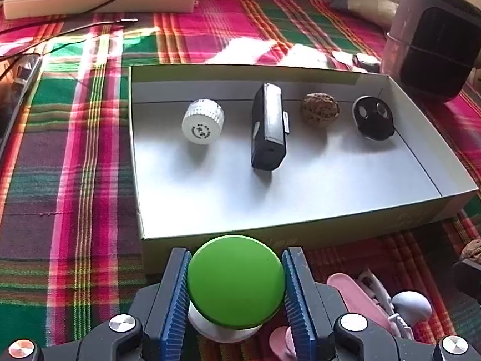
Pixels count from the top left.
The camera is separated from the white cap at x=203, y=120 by 22.2 centimeters.
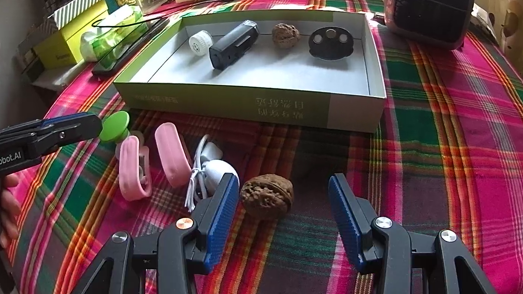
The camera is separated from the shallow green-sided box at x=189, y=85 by 16.1 centimeters.
